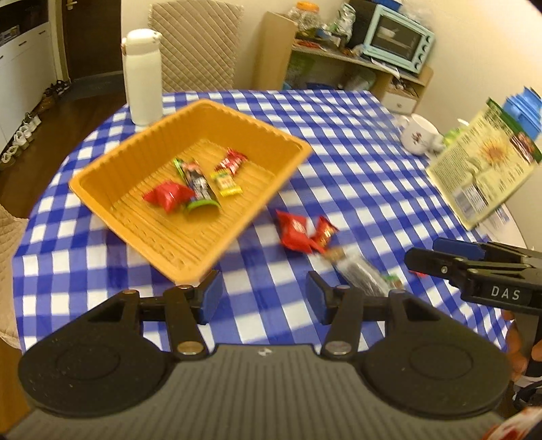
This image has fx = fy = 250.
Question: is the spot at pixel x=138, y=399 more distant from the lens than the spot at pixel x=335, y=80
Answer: No

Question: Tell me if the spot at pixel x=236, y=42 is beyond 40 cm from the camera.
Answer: Yes

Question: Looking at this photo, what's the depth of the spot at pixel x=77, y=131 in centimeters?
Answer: Approx. 151 cm

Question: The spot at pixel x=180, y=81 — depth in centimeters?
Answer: Approx. 104 cm

